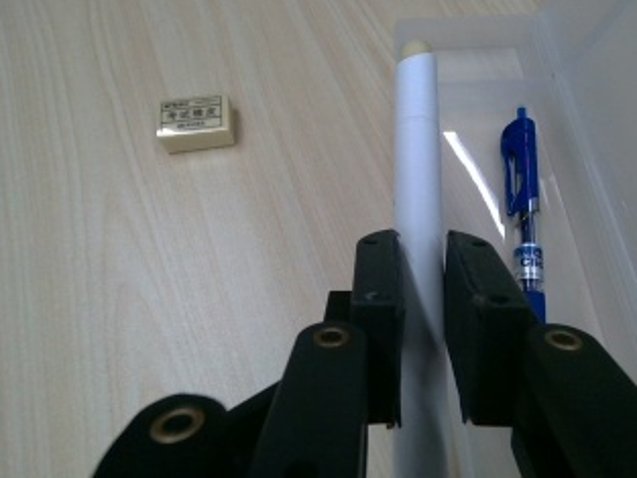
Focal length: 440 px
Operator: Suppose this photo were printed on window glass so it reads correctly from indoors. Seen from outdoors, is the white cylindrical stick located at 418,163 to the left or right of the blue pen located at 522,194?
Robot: right
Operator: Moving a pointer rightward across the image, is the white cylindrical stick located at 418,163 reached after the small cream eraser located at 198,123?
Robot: yes
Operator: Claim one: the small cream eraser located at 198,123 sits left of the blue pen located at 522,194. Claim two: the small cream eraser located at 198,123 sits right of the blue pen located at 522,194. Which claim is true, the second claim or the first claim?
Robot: the first claim
